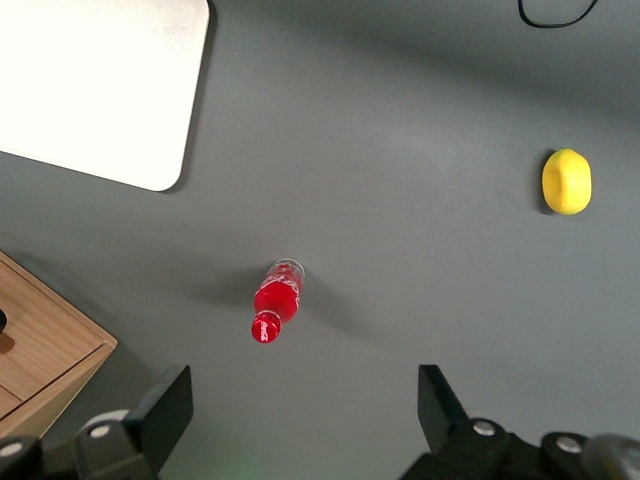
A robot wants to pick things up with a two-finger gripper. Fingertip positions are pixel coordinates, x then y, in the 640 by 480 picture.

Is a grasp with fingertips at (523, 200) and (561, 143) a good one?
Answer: No

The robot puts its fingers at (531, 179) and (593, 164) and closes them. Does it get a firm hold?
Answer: Yes

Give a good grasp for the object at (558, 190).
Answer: [[529, 186], [594, 172]]

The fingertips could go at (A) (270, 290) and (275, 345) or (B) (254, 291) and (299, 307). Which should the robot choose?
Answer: A

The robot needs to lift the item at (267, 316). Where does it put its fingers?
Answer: [[247, 311], [291, 326]]

